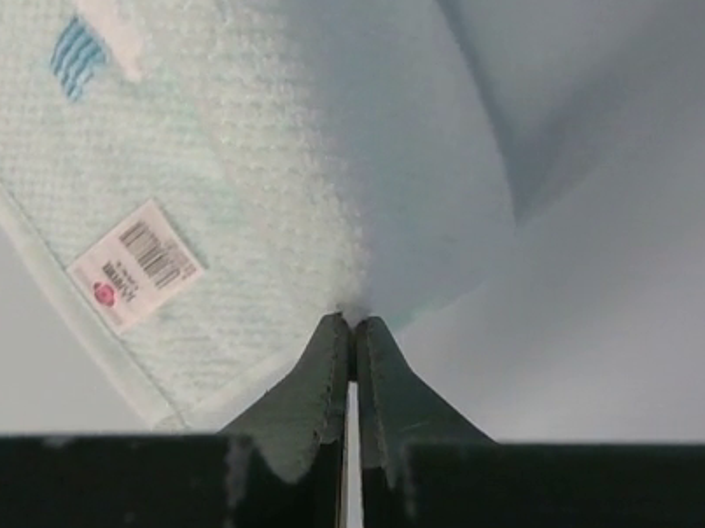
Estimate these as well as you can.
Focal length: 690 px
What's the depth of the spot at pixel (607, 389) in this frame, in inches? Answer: about 7.9 in
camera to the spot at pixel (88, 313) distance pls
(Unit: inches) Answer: about 9.9 in
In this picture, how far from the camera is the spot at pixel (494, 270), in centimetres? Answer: about 19.8 cm
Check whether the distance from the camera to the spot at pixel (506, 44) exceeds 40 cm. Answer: nope
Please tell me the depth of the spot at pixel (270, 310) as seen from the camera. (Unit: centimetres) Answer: about 22.6 cm
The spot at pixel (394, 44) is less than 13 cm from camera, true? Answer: nope
